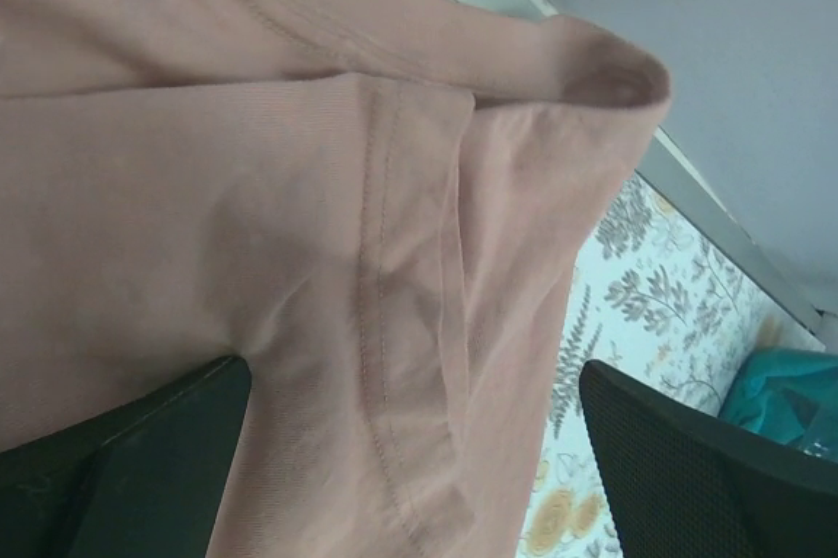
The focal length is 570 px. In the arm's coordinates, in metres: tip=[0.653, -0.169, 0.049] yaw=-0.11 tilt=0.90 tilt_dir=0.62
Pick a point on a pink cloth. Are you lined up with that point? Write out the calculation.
Pink cloth: pixel (303, 164)
Going straight down, the gripper lands at: (363, 349)
Error right in the image: about -0.013 m
Error up in the image: about 0.052 m
Image right, in the arm's axes = (cos(yaw), sin(yaw)) = (cos(-0.11), sin(-0.11)) = (0.994, -0.110)
Image up, in the arm's axes = (-sin(yaw), cos(yaw)) = (0.110, 0.994)
Move = error right * image right + error up * image up = -0.013 * (0.994, -0.110) + 0.052 * (0.110, 0.994) = (-0.007, 0.053) m
Goal = tip + move = (0.653, -0.169) + (-0.007, 0.053) = (0.646, -0.116) m
Distance to move = sqrt((-0.007)^2 + 0.053^2) = 0.053 m
Lined up (within 0.02 m)? 0.053 >= 0.02, so no
